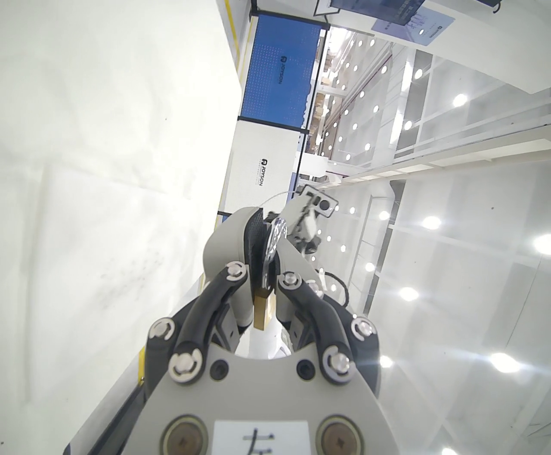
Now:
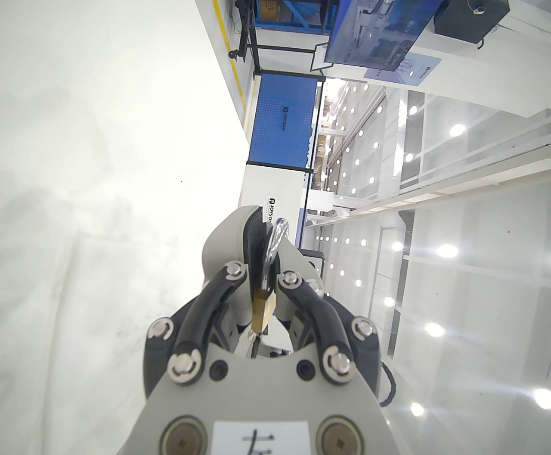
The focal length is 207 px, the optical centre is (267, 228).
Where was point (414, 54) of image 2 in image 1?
[426, 9]
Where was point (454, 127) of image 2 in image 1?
[457, 97]
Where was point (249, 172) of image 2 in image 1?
[241, 129]
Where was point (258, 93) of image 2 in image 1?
[254, 38]
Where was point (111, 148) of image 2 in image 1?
[81, 67]
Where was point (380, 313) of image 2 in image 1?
[360, 277]
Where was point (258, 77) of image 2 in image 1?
[255, 19]
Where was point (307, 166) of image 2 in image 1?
[303, 127]
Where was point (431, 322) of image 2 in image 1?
[406, 287]
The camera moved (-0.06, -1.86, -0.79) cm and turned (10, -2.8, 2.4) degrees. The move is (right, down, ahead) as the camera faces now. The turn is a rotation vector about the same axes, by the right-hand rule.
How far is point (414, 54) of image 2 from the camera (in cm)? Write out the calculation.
Match in image 1: (426, 9)
Lens distortion: too large to triangulate
Estimated depth ≈ 241.5 cm
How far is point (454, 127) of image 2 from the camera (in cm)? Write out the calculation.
Match in image 1: (457, 97)
Lens distortion: too large to triangulate
Estimated depth ≈ 429.7 cm
